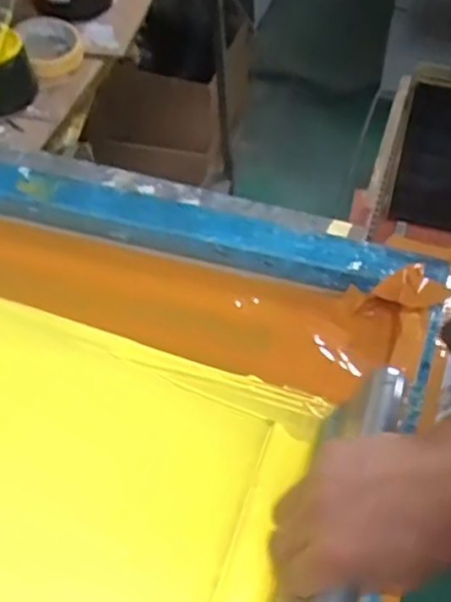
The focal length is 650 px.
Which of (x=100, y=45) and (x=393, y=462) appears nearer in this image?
(x=393, y=462)

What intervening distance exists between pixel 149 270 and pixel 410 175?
629mm

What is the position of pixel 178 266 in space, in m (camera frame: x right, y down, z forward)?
(-0.043, -0.030, 0.646)

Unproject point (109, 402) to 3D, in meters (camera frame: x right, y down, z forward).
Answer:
(-0.095, 0.086, 0.549)

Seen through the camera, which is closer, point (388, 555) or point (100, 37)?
point (388, 555)

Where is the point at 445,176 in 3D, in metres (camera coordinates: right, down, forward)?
(0.366, -0.203, 1.087)

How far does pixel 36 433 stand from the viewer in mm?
542

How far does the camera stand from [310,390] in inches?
21.64

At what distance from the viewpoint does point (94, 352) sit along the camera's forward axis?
0.58m

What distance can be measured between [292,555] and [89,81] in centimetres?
75.6

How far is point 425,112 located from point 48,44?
0.53m

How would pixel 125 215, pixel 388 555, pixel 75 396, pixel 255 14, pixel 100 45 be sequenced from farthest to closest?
1. pixel 255 14
2. pixel 100 45
3. pixel 125 215
4. pixel 75 396
5. pixel 388 555

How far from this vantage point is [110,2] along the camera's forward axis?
0.99 metres

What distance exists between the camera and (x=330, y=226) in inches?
26.80

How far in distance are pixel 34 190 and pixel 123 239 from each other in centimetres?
9.8

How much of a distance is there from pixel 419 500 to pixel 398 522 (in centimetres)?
1.6

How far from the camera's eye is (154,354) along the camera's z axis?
0.58m

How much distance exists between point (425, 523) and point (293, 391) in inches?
9.96

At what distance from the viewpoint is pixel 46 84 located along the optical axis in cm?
87.4

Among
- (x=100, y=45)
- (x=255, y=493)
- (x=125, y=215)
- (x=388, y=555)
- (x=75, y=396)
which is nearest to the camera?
(x=388, y=555)

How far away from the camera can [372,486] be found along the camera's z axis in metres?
0.31

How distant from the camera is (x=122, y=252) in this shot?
2.143ft

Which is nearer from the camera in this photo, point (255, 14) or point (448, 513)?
point (448, 513)
